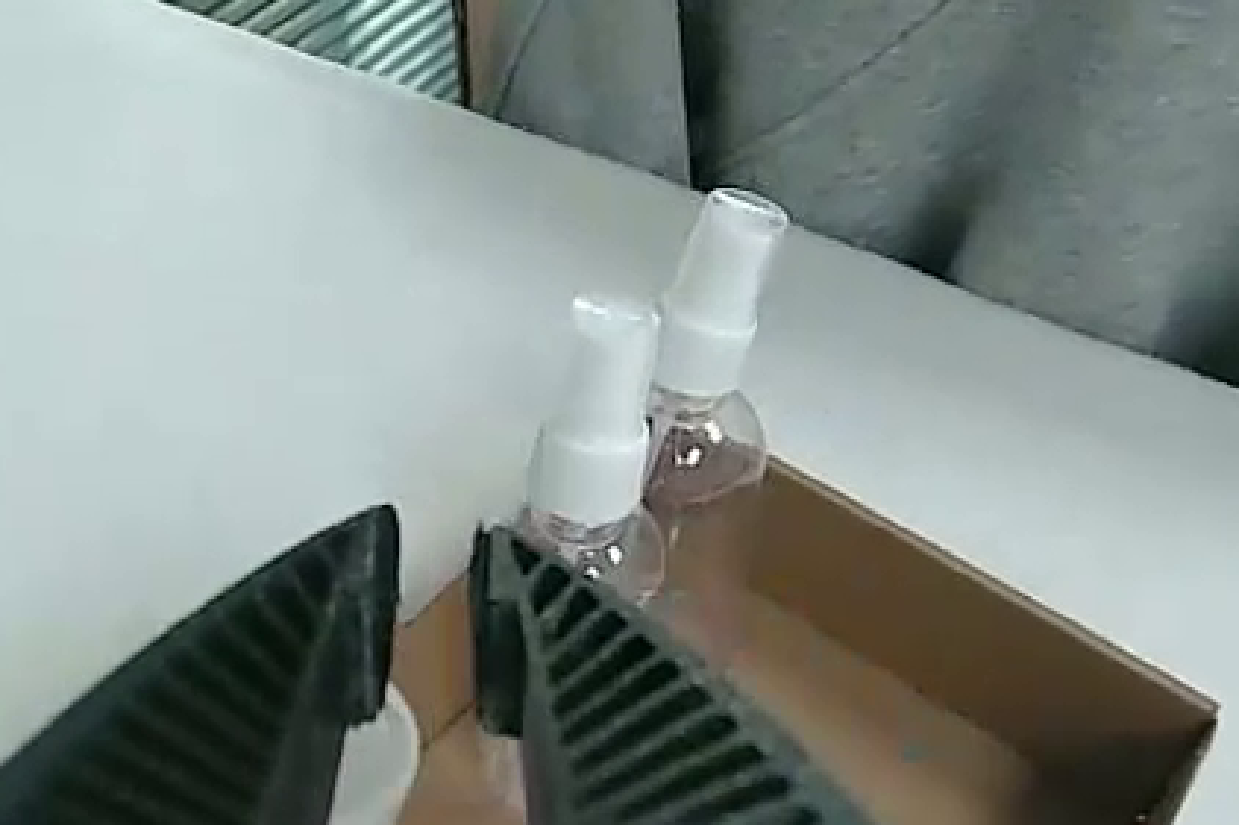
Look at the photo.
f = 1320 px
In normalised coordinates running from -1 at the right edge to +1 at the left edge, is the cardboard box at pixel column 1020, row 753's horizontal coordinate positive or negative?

Negative

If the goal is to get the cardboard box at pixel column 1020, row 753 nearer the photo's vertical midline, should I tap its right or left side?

Right

